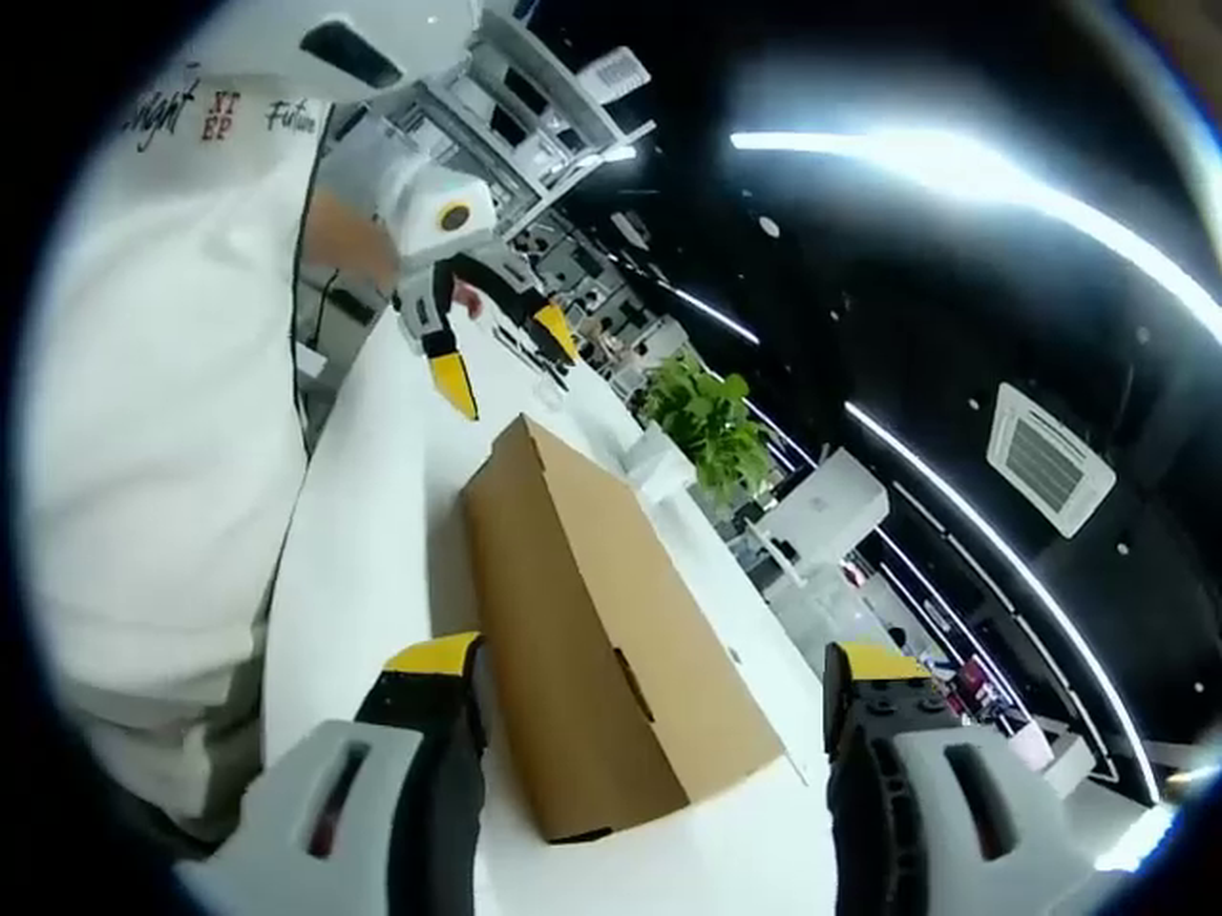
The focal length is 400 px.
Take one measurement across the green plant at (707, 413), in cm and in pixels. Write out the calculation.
Physical size ≈ 35.2 cm
Endpoints: (665, 361), (762, 482)
Apparent size = √((762 − 665)² + (482 − 361)²) = 155 px
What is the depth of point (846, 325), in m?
3.10
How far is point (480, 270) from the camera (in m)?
0.27
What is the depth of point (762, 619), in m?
0.95
